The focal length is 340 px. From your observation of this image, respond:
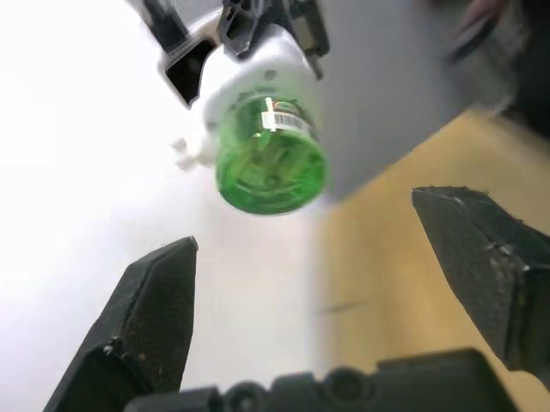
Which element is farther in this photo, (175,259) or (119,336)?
(175,259)

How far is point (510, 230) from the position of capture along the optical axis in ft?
0.226

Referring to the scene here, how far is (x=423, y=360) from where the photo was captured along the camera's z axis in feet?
0.185

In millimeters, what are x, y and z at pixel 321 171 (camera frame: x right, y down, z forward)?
(20, -14, 146)

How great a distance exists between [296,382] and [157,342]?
0.035m

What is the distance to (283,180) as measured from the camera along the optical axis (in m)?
0.149

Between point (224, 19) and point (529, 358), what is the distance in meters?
0.169

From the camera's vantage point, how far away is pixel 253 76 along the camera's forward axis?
0.149 meters

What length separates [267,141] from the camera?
134 mm

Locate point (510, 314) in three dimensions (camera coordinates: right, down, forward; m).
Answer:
(0.047, 0.022, 0.066)

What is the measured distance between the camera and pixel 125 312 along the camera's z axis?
0.225ft

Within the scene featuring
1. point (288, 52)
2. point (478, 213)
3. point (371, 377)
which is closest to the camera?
point (371, 377)

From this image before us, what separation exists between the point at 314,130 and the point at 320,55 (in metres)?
0.090

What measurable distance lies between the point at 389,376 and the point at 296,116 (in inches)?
4.25

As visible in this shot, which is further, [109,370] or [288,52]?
[288,52]

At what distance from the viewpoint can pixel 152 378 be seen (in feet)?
0.224

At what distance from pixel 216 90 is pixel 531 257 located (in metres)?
0.131

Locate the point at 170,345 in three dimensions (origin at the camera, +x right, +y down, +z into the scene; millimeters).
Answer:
(-24, 33, 77)

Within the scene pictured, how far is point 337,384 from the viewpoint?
0.053 metres

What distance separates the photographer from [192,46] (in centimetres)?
22.6

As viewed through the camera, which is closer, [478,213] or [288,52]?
[478,213]

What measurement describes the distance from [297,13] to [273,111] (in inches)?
3.29

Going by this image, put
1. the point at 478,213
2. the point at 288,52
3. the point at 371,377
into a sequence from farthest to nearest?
the point at 288,52
the point at 478,213
the point at 371,377
